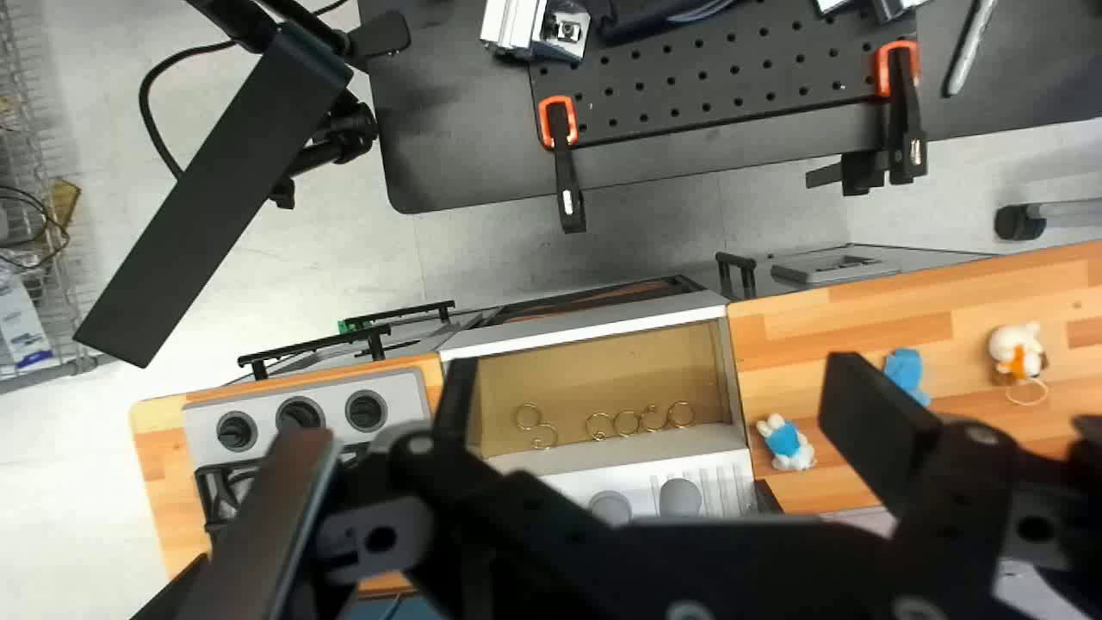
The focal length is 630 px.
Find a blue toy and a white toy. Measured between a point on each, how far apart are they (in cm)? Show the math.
Blue toy: pixel (905, 360), depth ≈ 66.9 cm
White toy: pixel (794, 450), depth ≈ 68.4 cm
Gap across the image ≈ 14.9 cm
Depth gap = 68.4 − 66.9 = 1.5 cm
Distance = √(gap across the image² + depth gap²) = √(14.9² + 1.5²) = 15.0 cm
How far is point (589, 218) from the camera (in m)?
1.283
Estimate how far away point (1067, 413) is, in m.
0.665
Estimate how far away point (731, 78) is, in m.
0.626
